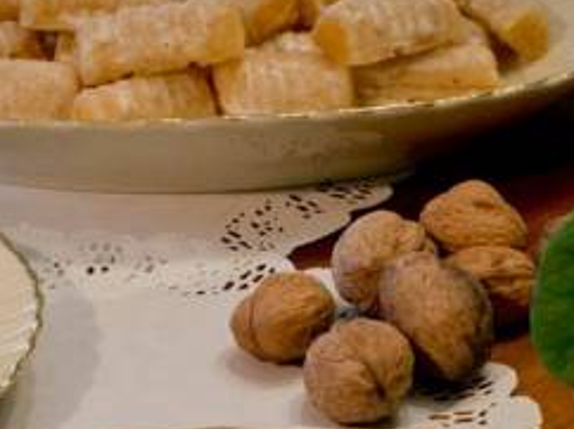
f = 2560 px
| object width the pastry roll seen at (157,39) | 2.1 centimetres |
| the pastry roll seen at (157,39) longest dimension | 5.4 centimetres |
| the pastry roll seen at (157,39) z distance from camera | 81.5 centimetres |
